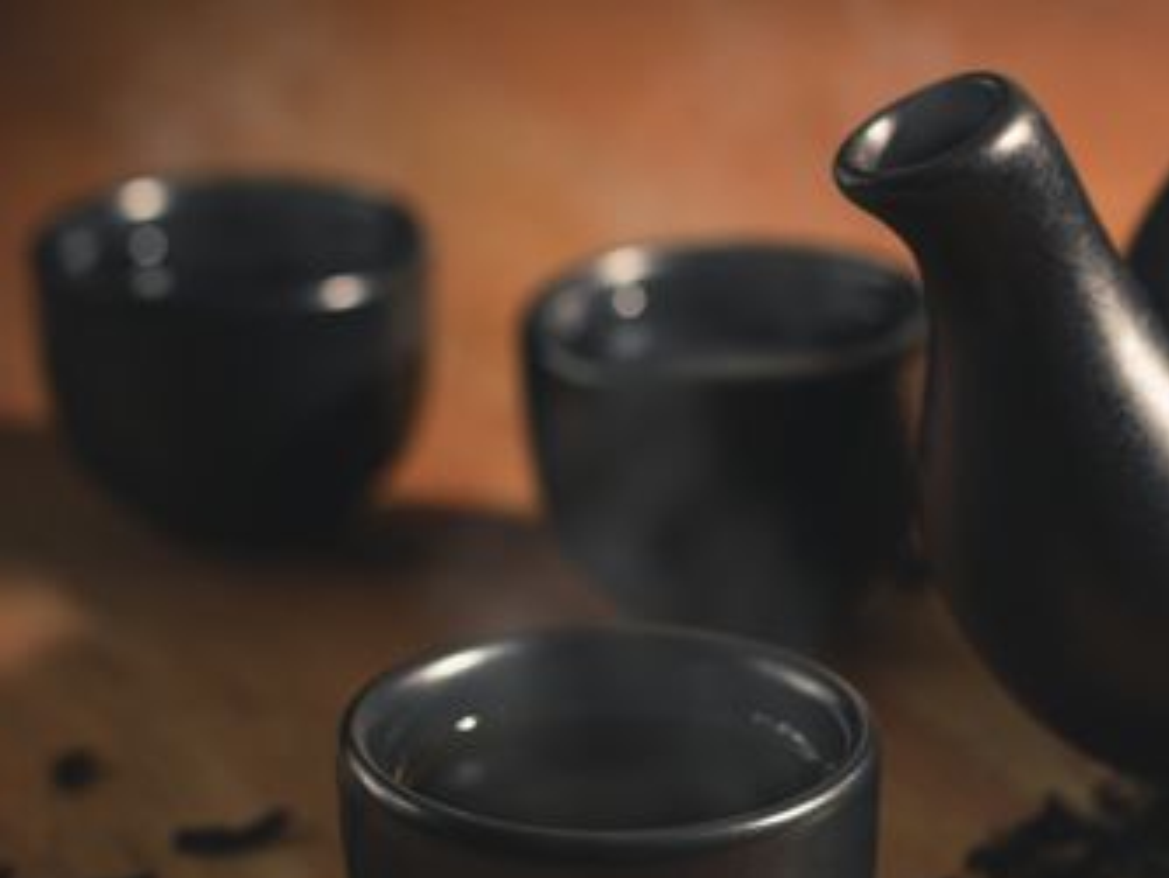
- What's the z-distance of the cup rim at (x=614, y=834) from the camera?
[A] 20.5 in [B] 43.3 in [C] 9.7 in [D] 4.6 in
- A
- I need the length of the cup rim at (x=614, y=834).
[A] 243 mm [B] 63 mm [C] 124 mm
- B
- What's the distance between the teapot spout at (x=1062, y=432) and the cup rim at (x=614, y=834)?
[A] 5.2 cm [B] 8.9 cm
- B
